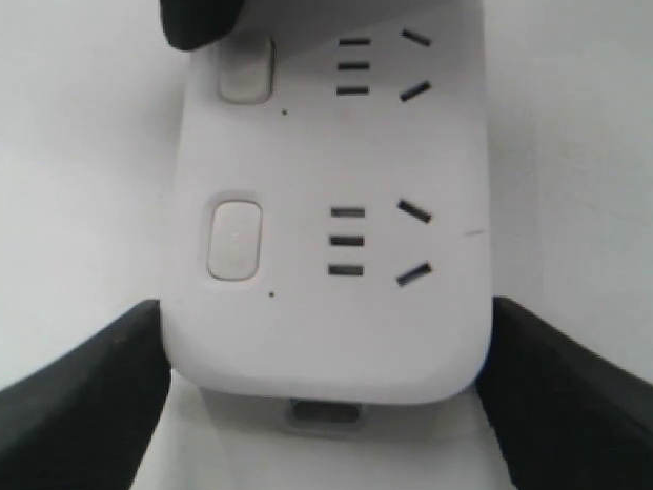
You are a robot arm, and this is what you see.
Prompt: Quick check: how far is the strip at <333, 306> from the end switch at <235, 239>? I need it in centimetres. Number only.
Response: 2.7

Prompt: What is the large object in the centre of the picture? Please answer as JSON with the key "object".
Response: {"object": "power strip"}

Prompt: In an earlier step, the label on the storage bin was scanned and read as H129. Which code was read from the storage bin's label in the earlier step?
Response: The code read from the storage bin's label was H129.

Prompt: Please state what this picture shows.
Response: The picture shows a white power strip with two switches and two groups of socket slots, positioned between the dark fingers of a gripper.

Prompt: Camera-wise, the point at <87, 448> or the end switch at <235, 239>, which is closer?
Response: point at <87, 448>

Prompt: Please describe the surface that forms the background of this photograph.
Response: The background is a plain, pale surface.

Prompt: how much behind the strip at <333, 306> is the point at <591, 225>
I need it in centimetres. Number only.
Response: 2.9

